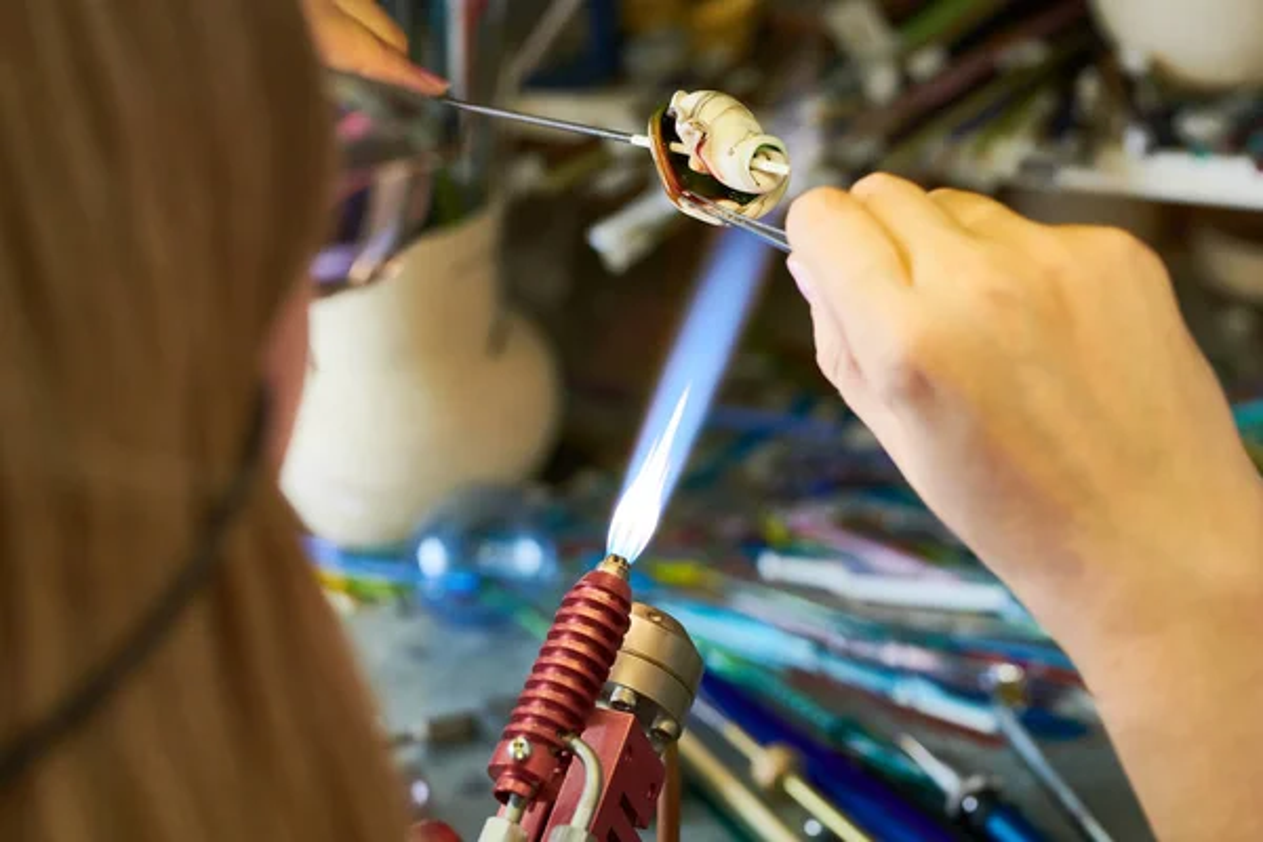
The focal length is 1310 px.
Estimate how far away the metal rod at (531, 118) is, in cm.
43.9
